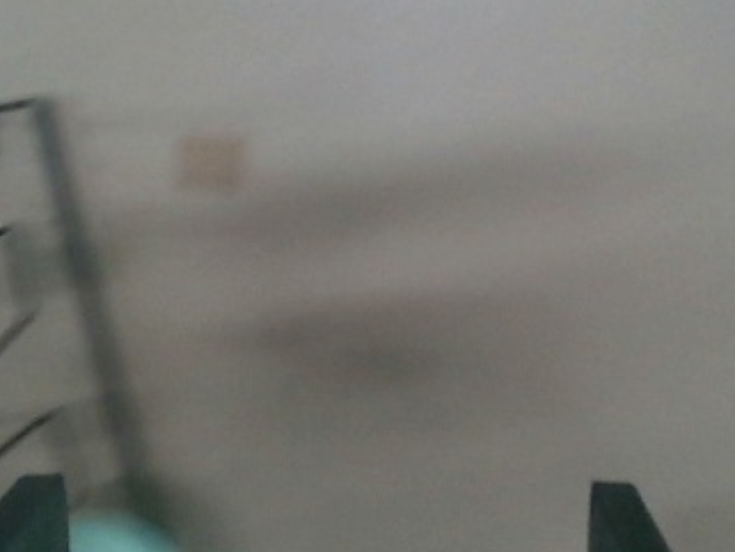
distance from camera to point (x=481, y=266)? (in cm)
38.9 cm.
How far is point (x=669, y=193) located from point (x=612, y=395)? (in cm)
9.4 cm.
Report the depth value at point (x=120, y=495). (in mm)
434 mm.
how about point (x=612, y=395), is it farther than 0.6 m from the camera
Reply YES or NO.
NO.
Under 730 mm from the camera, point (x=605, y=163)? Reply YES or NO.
YES.
